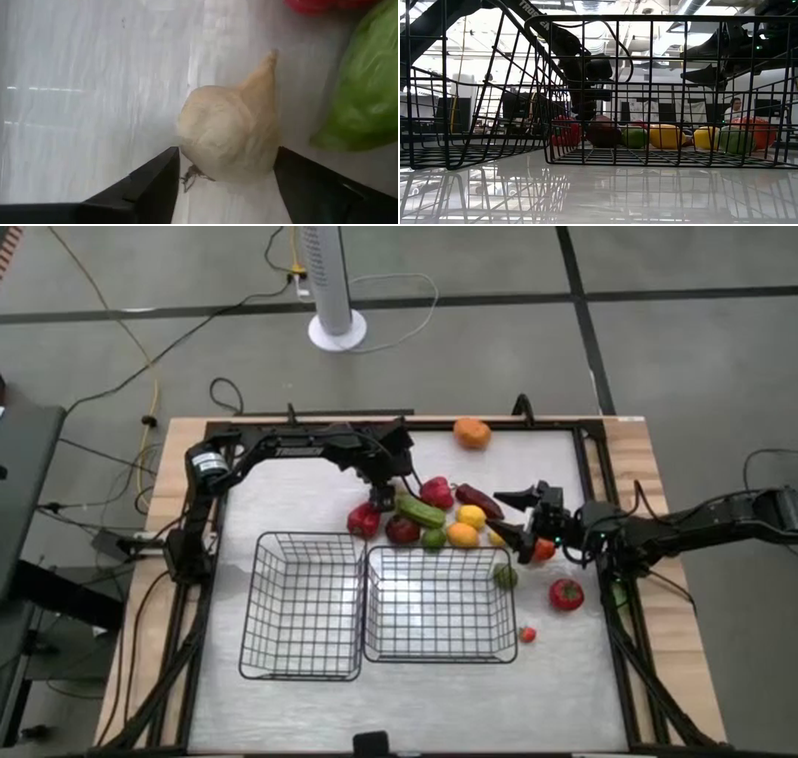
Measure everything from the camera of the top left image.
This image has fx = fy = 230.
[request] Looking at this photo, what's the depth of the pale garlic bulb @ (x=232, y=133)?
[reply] 0.089 metres
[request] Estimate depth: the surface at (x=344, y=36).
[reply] 0.113 metres
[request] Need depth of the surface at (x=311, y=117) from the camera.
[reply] 0.117 metres
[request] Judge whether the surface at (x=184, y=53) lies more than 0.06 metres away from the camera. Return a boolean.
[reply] true
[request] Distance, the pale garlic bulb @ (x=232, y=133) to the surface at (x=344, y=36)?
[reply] 0.081 metres
